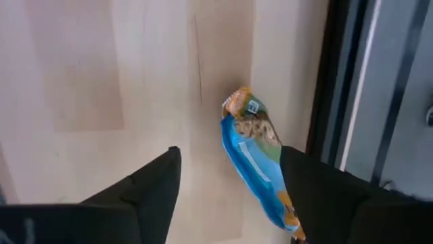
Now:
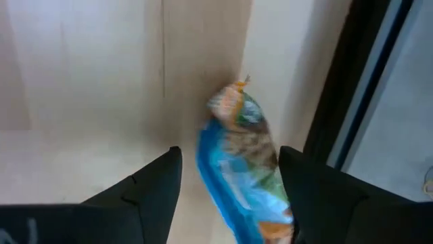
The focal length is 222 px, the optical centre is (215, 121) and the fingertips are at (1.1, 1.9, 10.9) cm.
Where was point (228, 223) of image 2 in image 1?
[255, 194]
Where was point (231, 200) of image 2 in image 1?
[255, 175]
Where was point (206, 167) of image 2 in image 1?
[232, 146]
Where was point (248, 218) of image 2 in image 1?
[270, 189]
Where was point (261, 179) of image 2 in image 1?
[270, 154]
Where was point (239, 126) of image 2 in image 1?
[244, 116]
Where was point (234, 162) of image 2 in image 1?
[249, 143]
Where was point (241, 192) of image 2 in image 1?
[259, 168]
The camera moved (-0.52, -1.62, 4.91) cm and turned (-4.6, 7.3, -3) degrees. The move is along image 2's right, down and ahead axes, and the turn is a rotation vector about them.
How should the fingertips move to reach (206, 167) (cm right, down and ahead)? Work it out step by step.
Match in image 1: (232, 146)
Lens distortion: small
With the camera's turn undone = (232, 146) rotated by (4.6, -7.3, 3) degrees = (203, 128)
Parallax in y = 128 - 167 = -39 px
Pixels from centre = 128 - 121 = 7 px
Depth = (focal length · move down - pixels from centre · move ahead) / parallax = (222 · (-1.62) - 7 · 4.91) / (-39) = (-359.64 - 34.37) / (-39) = -394.01 / (-39) = 10.1 cm
Right of the camera = (x - centre x) · depth / focal length = (206 - 215) · 10.1 / 222 = -0.4 cm
Down from the camera = (y - centre y) · depth / focal length = (167 - 121) · 10.1 / 222 = 2.1 cm
Offset = (right, down, depth) - fingertips = (-0.4, 2.1, 10.1) - (1.1, 1.9, 10.9) = (-1.5, 0.2, -0.8) cm
Would the fingertips close on that exact spot? yes
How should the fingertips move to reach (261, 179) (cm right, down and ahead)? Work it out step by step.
Match in image 1: (270, 154)
Lens distortion: small
With the camera's turn undone = (270, 154) rotated by (4.6, -7.3, 3) degrees = (239, 137)
Parallax in y = 137 - 179 = -42 px
Pixels from centre = 137 - 121 = 16 px
Depth = (focal length · move down - pixels from centre · move ahead) / parallax = (222 · (-1.62) - 16 · 4.91) / (-42) = (-359.64 - 78.56) / (-42) = -438.2 / (-42) = 10.4 cm
Right of the camera = (x - centre x) · depth / focal length = (261 - 215) · 10.4 / 222 = 2.2 cm
Down from the camera = (y - centre y) · depth / focal length = (179 - 121) · 10.4 / 222 = 2.7 cm
Offset = (right, down, depth) - fingertips = (2.2, 2.7, 10.4) - (1.1, 1.9, 10.9) = (1.1, 0.8, -0.5) cm
Would the fingertips close on that exact spot? yes
